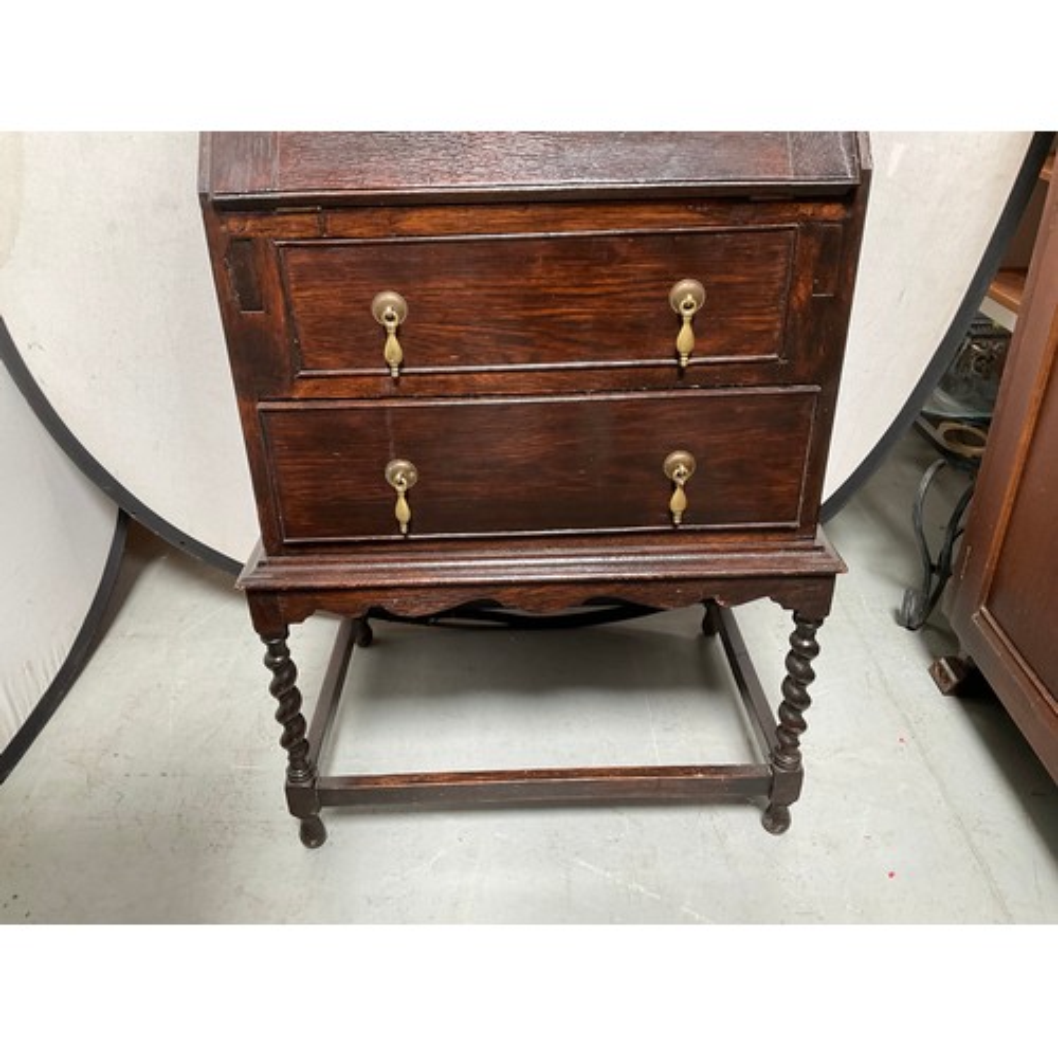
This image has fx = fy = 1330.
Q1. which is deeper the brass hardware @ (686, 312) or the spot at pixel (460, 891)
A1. The spot at pixel (460, 891) is more distant.

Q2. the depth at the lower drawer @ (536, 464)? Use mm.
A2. Estimated at 1567 millimeters.

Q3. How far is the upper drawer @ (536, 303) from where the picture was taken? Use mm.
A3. It's 1474 millimeters away.

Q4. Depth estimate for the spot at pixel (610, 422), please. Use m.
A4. Approximately 1.545 meters.

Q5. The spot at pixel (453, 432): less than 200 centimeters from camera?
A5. yes

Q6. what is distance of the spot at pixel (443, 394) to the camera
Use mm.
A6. Somewhere near 1520 millimeters.

